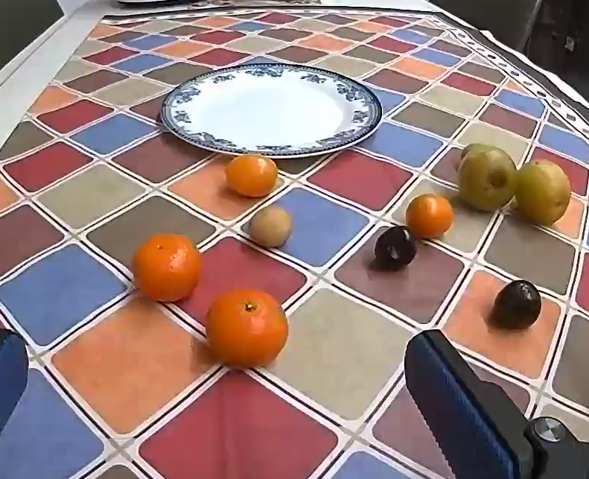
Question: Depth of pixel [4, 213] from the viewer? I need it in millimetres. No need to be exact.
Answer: 310 mm

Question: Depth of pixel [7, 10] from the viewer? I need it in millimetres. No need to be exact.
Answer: 814 mm

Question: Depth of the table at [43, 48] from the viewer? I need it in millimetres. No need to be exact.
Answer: 653 mm

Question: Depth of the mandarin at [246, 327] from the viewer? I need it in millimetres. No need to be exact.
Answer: 214 mm

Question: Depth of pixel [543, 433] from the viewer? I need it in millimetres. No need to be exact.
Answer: 72 mm

